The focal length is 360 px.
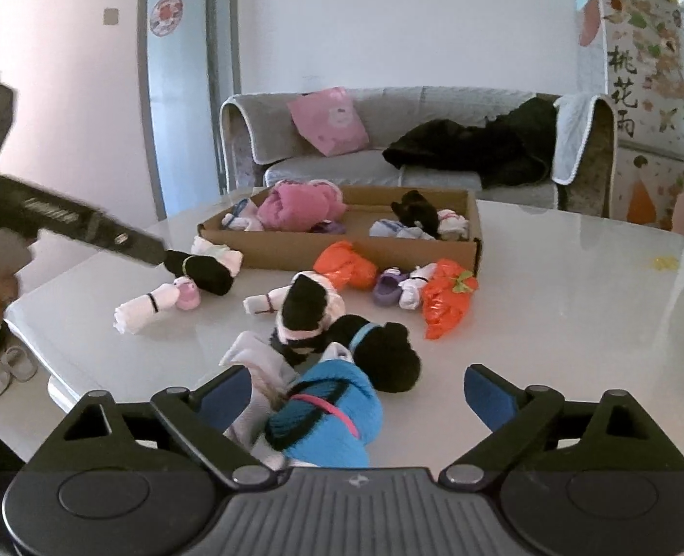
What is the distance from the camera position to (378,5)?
1584mm

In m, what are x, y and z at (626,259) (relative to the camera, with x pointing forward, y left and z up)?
(0.381, -0.385, 0.028)

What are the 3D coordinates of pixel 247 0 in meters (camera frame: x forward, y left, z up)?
(1.771, 0.629, 1.789)

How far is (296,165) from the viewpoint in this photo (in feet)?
4.985

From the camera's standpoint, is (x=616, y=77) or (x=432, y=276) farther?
(x=616, y=77)

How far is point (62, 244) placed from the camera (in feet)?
3.874

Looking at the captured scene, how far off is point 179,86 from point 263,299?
2.428m

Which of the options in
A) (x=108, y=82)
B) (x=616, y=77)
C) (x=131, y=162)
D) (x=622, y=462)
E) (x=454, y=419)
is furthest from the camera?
(x=131, y=162)

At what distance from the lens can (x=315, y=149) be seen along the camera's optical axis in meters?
1.718

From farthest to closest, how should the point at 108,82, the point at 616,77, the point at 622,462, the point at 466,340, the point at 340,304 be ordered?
1. the point at 108,82
2. the point at 616,77
3. the point at 340,304
4. the point at 466,340
5. the point at 622,462

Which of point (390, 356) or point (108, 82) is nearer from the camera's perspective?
point (390, 356)

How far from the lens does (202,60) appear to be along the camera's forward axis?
1927mm

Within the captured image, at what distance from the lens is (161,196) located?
5.457 feet

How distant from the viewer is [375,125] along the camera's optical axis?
1.763m

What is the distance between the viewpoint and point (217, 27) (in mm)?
1854

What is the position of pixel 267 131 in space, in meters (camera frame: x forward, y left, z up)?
(1.508, 0.336, 0.653)

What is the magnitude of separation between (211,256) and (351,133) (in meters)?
1.524

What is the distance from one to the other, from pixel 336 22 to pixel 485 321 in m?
2.070

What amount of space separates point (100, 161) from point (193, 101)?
1032mm

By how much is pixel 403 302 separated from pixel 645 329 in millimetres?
238

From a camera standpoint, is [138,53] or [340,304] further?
[138,53]

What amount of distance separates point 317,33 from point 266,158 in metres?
0.959

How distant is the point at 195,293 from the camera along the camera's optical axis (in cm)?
34.0
